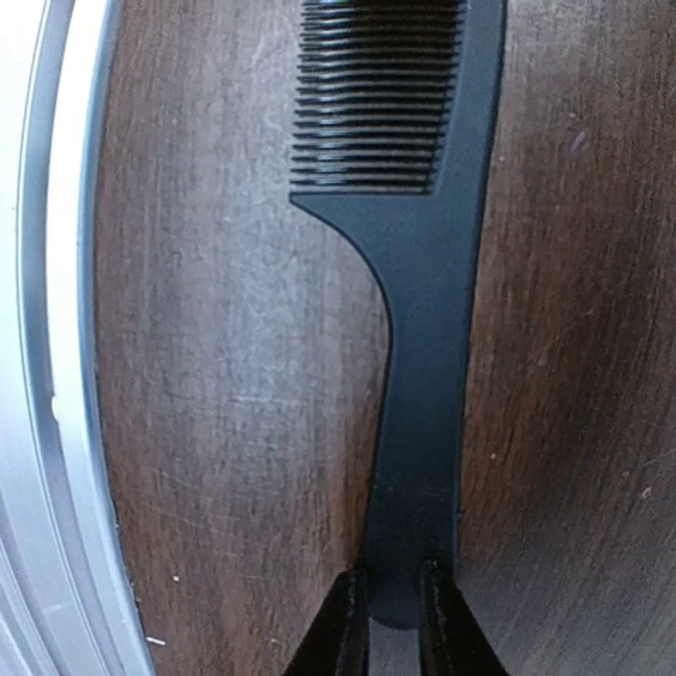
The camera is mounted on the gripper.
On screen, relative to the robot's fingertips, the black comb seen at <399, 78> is higher.
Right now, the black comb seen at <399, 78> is 99 mm from the gripper tips.
